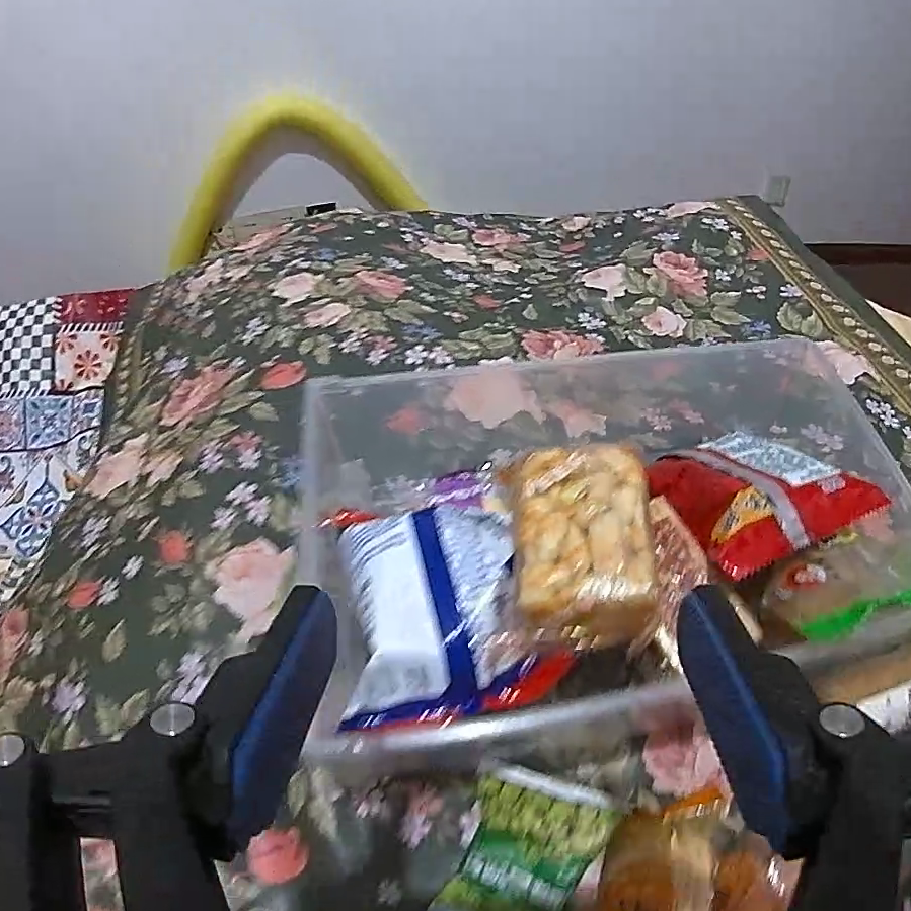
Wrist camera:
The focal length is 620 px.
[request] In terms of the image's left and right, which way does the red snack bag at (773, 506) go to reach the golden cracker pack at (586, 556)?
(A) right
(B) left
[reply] (B)
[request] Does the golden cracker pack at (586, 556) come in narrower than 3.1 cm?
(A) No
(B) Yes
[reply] (A)
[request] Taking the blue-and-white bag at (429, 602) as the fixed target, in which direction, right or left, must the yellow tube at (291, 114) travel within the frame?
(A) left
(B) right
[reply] (B)
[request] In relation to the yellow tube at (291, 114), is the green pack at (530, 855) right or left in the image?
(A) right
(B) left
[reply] (A)
